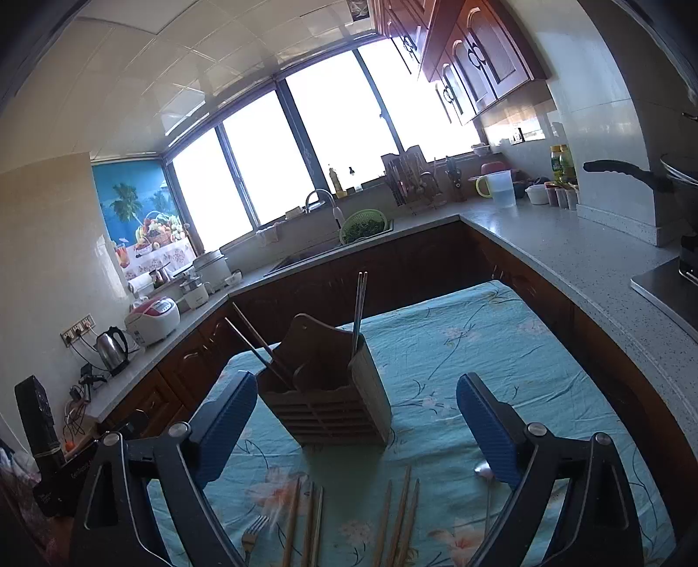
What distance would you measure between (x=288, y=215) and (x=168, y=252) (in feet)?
3.615

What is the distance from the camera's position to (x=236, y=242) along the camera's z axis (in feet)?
6.784

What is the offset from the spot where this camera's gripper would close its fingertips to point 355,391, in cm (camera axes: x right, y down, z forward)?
(0.0, 6.6, 15.4)

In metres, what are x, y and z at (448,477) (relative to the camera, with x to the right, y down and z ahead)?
(0.108, 0.203, 0.242)

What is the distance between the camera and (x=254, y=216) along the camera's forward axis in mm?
2093

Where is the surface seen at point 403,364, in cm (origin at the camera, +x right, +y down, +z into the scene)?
(8.9, 11.7, 46.6)

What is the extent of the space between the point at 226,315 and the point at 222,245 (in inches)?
37.11

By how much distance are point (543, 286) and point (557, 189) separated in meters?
0.554

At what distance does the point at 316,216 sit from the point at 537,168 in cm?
153.1

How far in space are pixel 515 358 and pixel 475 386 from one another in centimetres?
34.4

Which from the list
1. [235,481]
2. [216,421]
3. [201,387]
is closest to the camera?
[216,421]

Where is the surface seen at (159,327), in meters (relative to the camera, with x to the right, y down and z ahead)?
(-1.003, 0.149, 1.115)

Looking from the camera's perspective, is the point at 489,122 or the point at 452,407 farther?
the point at 489,122

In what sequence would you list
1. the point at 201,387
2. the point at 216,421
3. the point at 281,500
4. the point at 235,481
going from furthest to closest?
the point at 201,387
the point at 235,481
the point at 281,500
the point at 216,421

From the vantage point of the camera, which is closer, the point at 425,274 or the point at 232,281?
the point at 425,274

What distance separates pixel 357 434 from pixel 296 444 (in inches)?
4.83

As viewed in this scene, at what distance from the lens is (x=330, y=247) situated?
1.680m

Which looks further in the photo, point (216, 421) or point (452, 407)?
point (452, 407)

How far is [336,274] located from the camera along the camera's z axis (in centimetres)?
145.9

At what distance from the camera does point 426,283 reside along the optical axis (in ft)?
4.673

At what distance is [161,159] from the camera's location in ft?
6.044

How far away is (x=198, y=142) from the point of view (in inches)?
72.95

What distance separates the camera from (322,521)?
237mm

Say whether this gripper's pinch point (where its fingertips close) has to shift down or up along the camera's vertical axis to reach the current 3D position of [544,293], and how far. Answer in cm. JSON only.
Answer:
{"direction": "up", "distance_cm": 5.0}

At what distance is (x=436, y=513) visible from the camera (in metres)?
0.206

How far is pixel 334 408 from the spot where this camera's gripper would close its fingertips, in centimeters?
20.0

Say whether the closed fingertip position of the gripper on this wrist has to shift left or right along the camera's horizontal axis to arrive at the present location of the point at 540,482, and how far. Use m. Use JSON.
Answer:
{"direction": "right", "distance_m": 0.046}
